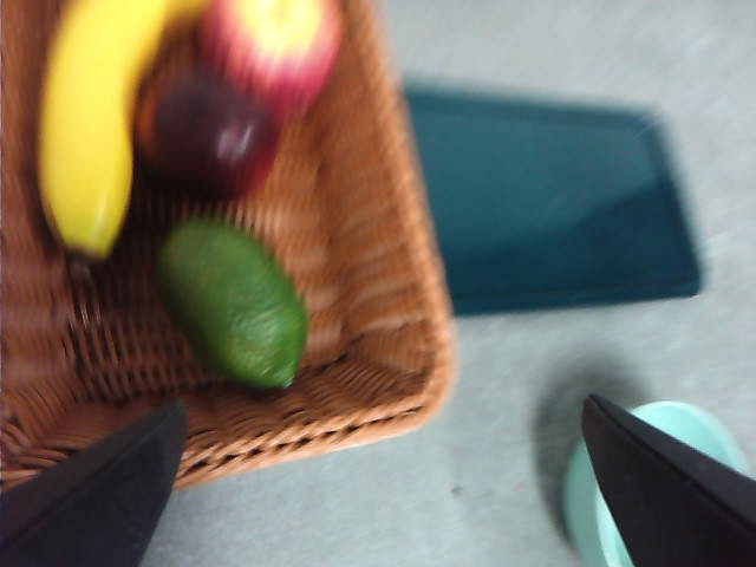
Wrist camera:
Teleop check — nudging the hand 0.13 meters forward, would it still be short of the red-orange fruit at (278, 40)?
yes
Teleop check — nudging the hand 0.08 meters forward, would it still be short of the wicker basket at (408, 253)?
yes
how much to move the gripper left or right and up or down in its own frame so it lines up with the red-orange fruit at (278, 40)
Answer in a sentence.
To line the gripper up with the red-orange fruit at (278, 40) in its own frame, it should move 5.3 centimeters left and 9.0 centimeters up.
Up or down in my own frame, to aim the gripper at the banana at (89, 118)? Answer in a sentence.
For pointing at the banana at (89, 118), the required vertical shift in the gripper's frame is up.
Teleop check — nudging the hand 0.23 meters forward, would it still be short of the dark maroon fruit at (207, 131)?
no
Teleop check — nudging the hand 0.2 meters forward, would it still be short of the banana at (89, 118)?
no
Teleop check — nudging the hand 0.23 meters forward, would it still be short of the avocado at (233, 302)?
no
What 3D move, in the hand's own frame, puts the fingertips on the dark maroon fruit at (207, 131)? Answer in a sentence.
The hand-frame displacement from the fingertips to the dark maroon fruit at (207, 131) is 8.0 centimeters left, 5.1 centimeters up and 14.0 centimeters forward.
